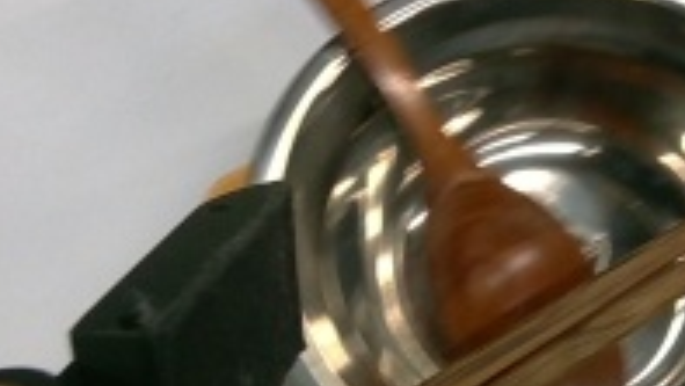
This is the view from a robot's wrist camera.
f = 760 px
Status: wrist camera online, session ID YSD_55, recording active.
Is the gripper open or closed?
I can't tell from this photo, because not enough of the gripper is in view.
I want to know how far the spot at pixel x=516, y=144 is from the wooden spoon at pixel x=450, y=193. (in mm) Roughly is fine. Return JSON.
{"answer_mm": 42}
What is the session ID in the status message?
The session ID is YSD_55.
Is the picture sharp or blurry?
The picture is rather blurry, with soft edges and little fine detail.
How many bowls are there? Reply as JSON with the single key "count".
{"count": 1}
